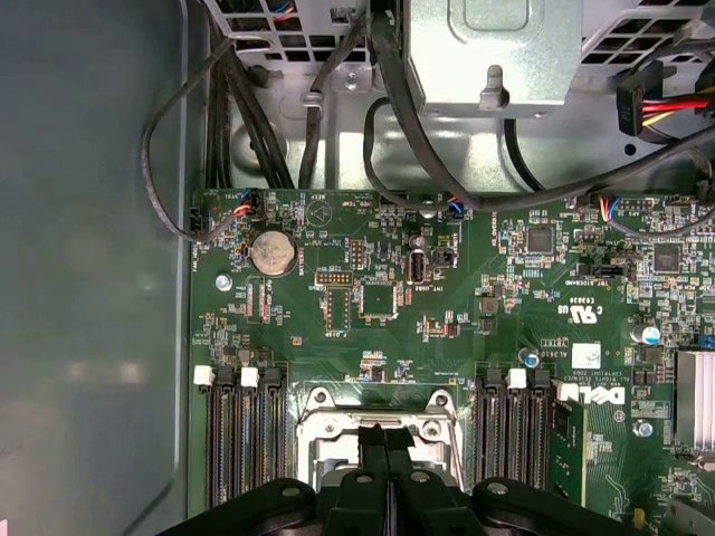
<question>how far away is the spot at (425,142) from the camera in this shot
In cm, please. No need to be exact.</question>
<answer>14 centimeters or so.</answer>
<question>Estimate the distance from the camera to the spot at (593,150). In cm, please. No need to be exact.</question>
<answer>Roughly 22 centimeters.</answer>
<question>Can you tell me whether the spot at (679,501) or the spot at (16,258) is closer to the camera?</question>
<answer>The spot at (16,258), I think.</answer>
<question>camera-to-spot at (621,314) minus camera-to-spot at (64,340) (cm)? No need to be exact.</question>
<answer>8 centimeters farther.</answer>
<question>How far does the spot at (16,258) sit from the spot at (313,380) (cm)? No need to be exact.</question>
<answer>roughly 13 centimeters</answer>
<question>i need the depth for the spot at (313,380)
In cm, please. No need to be exact.</question>
<answer>The camera is 21 centimeters from the spot at (313,380).</answer>
